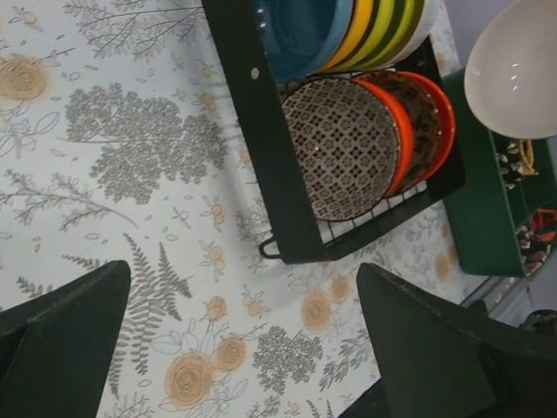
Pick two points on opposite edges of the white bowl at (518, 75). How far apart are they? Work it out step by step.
Physical size: about 12.3 cm
Edge pixels: (518, 1), (518, 138)
Size in pixels = 138 - 1 = 137 px
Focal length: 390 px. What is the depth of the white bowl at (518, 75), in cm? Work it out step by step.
Distance = focal length * physical size / size in pixels = 390 * 12.3 / 137 = 35.0 cm
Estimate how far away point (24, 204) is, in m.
0.24
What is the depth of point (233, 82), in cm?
31.0
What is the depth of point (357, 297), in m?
0.42
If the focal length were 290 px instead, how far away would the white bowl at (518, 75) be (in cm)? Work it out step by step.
Distance = focal length * physical size / size in pixels = 290 * 12.3 / 137 = 26.0 cm
